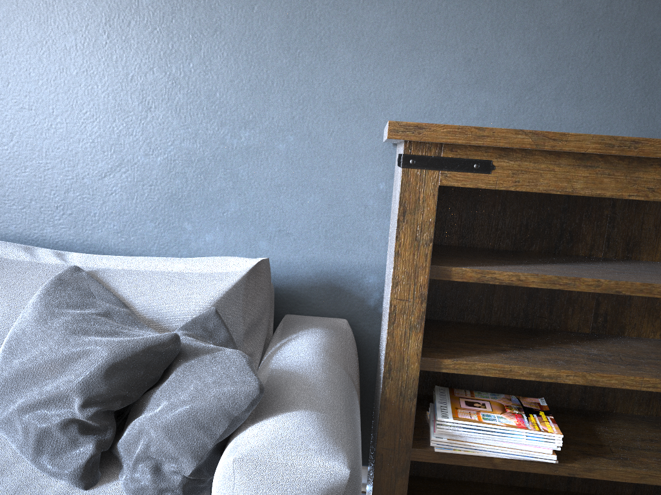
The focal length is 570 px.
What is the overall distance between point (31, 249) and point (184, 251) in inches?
16.9

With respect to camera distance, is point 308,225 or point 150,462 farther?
point 308,225

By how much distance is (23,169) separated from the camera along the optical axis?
1.80 m

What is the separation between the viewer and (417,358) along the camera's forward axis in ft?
4.50

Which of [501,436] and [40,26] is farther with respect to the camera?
[40,26]

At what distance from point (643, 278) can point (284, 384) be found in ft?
2.97

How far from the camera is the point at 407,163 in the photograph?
1.29 m

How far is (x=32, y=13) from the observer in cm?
171

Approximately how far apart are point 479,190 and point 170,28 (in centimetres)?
103

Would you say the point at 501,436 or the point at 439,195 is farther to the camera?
the point at 439,195

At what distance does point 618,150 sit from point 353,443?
0.82m

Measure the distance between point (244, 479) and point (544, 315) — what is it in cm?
111

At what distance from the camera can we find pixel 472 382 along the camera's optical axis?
1.77 meters

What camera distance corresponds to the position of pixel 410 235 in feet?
4.33

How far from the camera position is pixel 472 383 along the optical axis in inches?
69.6

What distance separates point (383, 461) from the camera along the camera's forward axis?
1.43 metres

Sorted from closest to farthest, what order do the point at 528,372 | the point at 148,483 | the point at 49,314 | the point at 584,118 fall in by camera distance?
the point at 148,483 < the point at 49,314 < the point at 528,372 < the point at 584,118

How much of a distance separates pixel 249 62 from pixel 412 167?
2.27 feet

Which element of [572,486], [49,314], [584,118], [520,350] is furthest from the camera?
[572,486]

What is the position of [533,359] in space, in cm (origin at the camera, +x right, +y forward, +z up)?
(51, 144, -26)

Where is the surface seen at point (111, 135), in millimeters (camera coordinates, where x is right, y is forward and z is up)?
(-671, 1757, 372)

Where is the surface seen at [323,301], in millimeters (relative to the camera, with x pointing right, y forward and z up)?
(-23, 1802, -141)

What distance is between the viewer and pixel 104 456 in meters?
1.23
